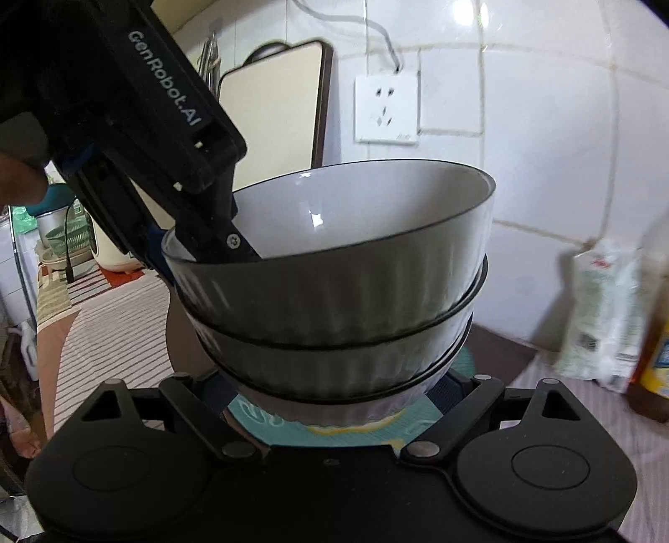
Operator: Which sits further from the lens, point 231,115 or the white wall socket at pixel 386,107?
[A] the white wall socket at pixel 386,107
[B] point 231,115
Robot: [B] point 231,115
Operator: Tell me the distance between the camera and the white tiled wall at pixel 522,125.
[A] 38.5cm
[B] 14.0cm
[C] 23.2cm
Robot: [C] 23.2cm
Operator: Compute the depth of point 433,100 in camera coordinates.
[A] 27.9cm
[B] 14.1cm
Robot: [A] 27.9cm
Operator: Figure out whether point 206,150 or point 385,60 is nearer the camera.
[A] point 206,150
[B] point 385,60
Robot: [A] point 206,150
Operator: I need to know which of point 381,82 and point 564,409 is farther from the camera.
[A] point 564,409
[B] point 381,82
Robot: [B] point 381,82
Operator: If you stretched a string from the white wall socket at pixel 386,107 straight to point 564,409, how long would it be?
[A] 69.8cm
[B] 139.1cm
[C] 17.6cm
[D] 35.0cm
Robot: [D] 35.0cm
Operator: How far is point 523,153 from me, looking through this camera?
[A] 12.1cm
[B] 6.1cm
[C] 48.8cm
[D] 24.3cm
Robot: [D] 24.3cm
